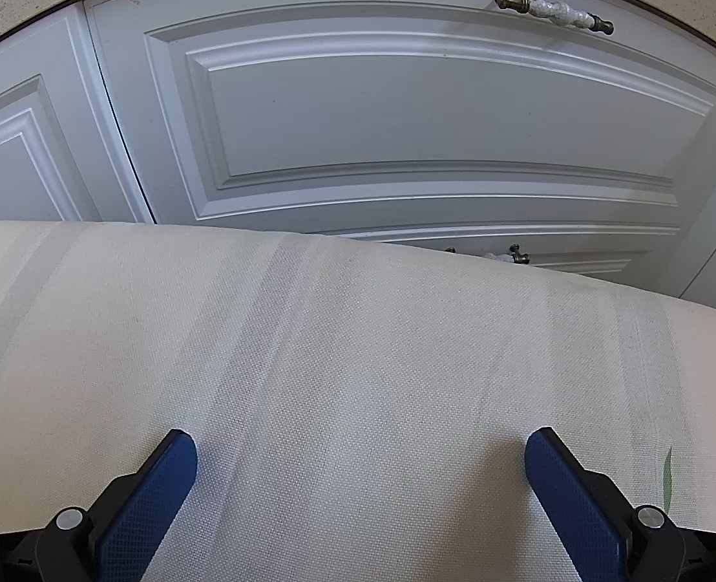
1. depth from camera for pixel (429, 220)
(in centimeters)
Approximately 45.0cm.
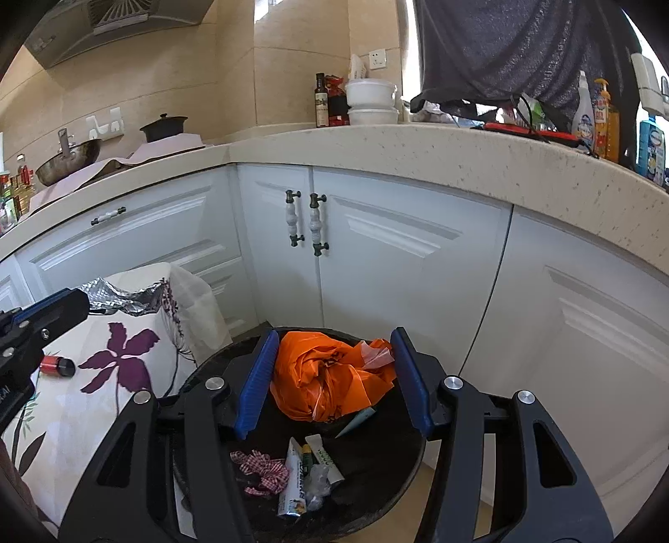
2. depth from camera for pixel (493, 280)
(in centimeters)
Approximately 25.4cm.
